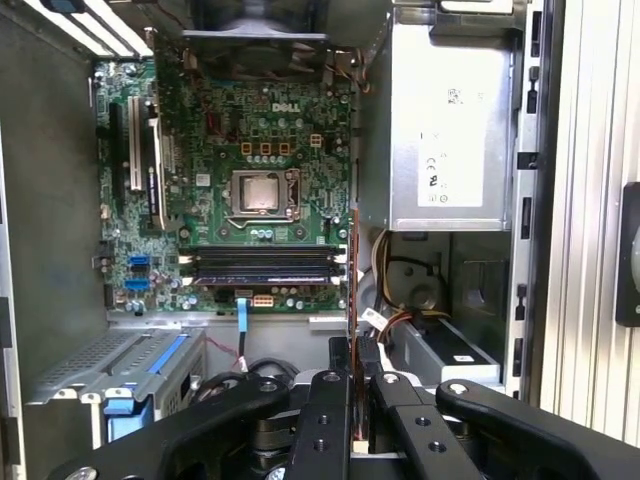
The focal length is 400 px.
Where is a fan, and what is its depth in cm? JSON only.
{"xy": [245, 39], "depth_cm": 24.6}
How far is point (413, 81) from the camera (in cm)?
24.8
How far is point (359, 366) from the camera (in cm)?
14.6
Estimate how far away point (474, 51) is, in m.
0.247
